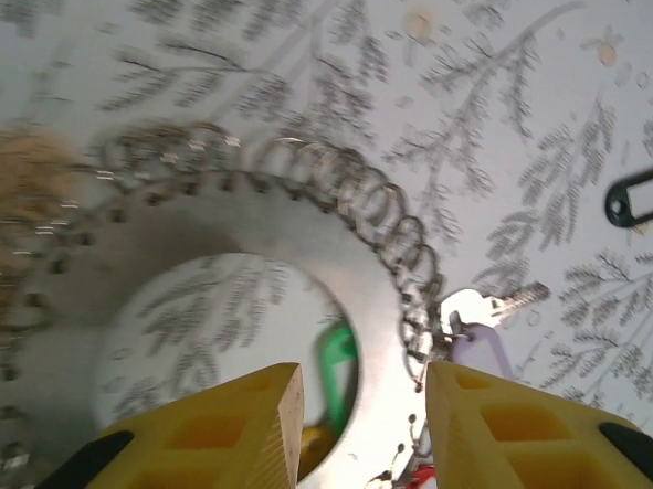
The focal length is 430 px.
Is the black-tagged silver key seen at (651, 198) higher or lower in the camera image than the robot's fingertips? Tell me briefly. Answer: In the camera image, the black-tagged silver key seen at (651, 198) appears higher than the robot's fingertips.
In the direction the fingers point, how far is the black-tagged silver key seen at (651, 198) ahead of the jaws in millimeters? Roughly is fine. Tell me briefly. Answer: Looks like 113 millimeters.
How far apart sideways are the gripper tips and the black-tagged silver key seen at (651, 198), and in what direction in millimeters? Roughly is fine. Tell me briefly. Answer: Should be 133 millimeters right.
